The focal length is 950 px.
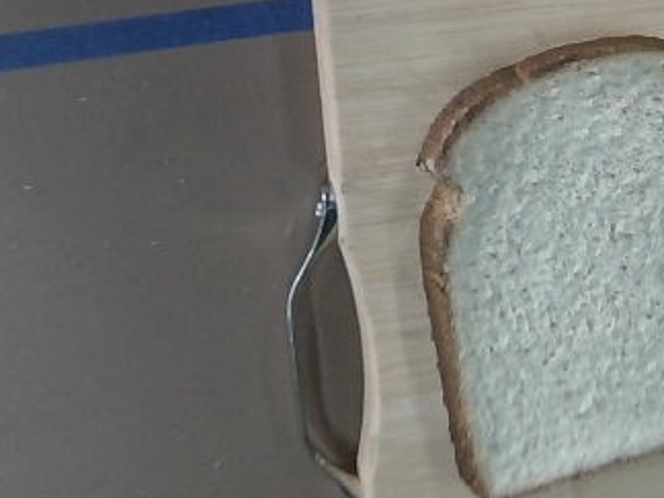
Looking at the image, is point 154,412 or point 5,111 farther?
point 154,412

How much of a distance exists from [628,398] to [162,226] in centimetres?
15.5

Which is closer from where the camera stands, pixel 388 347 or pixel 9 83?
pixel 9 83

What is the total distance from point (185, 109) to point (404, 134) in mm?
63

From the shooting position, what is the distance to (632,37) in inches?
10.50

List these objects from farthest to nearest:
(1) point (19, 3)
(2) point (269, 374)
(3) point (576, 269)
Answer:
(2) point (269, 374) > (3) point (576, 269) > (1) point (19, 3)

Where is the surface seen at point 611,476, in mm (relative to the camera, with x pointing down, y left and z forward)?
(77, -95, 325)

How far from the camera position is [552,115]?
0.268 meters

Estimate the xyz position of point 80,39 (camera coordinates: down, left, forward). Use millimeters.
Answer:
(-58, 69, 264)

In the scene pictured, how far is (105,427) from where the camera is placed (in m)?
0.305

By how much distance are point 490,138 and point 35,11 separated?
13.0cm

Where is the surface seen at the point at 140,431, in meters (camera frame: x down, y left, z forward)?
(0.056, 0.059, 0.307)

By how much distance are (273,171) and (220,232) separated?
0.024m

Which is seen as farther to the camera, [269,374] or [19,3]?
[269,374]

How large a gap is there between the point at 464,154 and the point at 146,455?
0.455 feet

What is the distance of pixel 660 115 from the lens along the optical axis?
0.271 metres

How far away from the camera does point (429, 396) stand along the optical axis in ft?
0.998

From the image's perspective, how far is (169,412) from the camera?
0.306m

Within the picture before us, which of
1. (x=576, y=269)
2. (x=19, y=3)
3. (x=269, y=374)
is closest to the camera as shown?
(x=19, y=3)

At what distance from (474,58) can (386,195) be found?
1.87 inches

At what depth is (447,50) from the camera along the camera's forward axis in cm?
26.7

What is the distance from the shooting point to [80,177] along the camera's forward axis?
10.92 inches

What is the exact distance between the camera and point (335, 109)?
267mm
